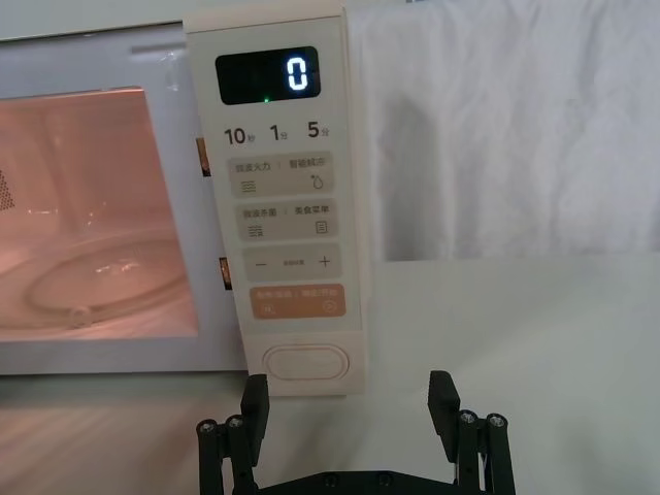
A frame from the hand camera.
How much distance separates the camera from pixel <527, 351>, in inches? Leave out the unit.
13.0
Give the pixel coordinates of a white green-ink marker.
Can't see any white green-ink marker
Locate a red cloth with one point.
Not in this picture
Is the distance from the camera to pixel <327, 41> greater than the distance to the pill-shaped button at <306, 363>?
No
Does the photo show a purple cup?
No
